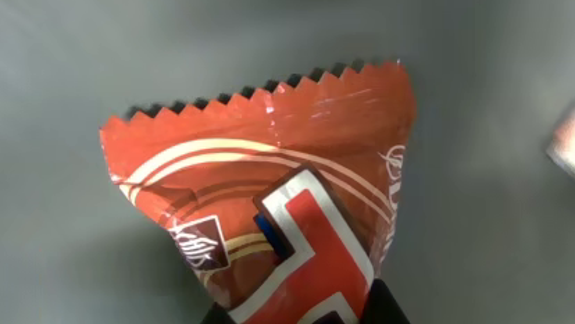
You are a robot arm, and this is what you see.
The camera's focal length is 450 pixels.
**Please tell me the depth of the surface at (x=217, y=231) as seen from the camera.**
about 7.5 cm

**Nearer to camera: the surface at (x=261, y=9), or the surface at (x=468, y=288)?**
the surface at (x=261, y=9)

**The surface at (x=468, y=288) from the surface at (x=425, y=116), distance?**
about 5.6 cm

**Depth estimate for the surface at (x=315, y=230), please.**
about 7.4 cm

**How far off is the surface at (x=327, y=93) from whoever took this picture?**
about 7.8 cm

